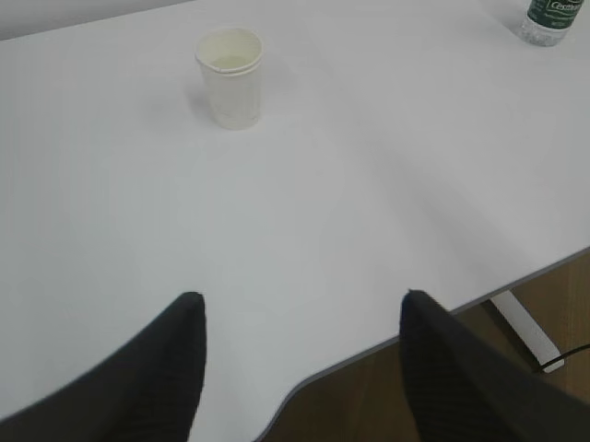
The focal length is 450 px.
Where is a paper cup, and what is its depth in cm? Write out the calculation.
Position in the image: (232, 77)
Opposite edges: (228, 28), (228, 128)
Span in the image = 128 − 28 = 100 px
Real span ≈ 10.3 cm
Depth = focal length × real span ÷ span in the image = 450 × 10.3 ÷ 100 = 46.4 cm
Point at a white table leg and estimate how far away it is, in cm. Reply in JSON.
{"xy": [522, 327], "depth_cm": 113.0}
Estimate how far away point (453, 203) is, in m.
0.438
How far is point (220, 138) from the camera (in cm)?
49.1
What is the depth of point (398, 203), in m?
0.437
